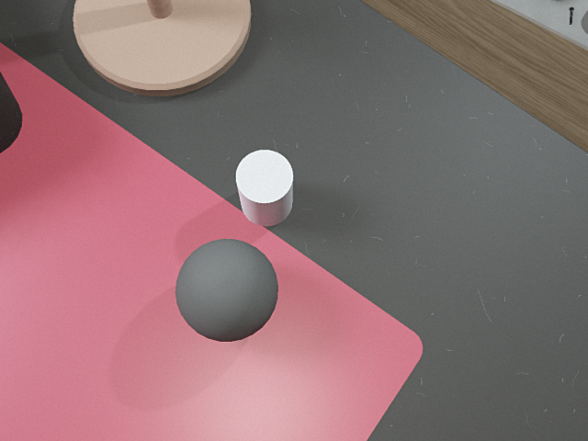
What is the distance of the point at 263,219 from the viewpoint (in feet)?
1.265

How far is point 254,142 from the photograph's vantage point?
0.417m

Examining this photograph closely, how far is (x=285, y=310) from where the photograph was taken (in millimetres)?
383

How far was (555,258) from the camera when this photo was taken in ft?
1.294

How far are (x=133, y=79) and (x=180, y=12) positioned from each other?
58 mm

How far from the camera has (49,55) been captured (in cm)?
43.5

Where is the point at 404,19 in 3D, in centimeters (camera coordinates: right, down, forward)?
(25.6, -46.4, 149.0)

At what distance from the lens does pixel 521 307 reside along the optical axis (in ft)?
1.262

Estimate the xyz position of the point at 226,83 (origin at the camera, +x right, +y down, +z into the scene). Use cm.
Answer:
(-4.5, -9.2, 43.0)

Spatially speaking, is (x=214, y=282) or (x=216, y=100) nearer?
(x=214, y=282)

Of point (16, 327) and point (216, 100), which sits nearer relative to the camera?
point (16, 327)

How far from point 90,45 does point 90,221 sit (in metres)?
0.118

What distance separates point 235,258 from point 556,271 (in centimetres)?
19.8

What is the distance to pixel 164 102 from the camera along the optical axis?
1.394 feet

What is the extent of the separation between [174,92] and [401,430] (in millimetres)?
251

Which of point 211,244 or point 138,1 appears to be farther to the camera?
point 138,1

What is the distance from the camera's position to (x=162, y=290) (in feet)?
1.266

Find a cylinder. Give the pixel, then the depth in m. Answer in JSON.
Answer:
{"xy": [265, 187], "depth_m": 0.361}
